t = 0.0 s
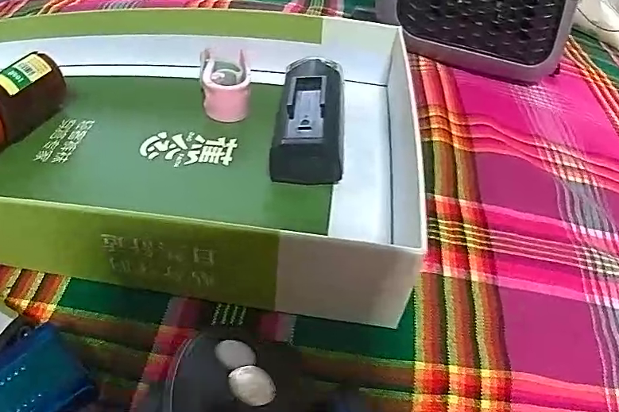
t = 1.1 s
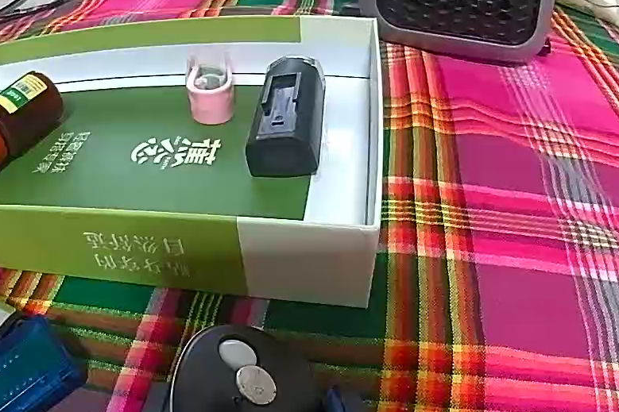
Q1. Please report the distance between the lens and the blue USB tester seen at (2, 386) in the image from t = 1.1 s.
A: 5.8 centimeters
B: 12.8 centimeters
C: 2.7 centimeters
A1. B

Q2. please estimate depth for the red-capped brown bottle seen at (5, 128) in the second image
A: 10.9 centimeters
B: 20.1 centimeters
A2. B

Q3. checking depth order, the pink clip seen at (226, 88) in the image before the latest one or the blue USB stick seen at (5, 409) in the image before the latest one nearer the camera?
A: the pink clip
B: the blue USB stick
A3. B

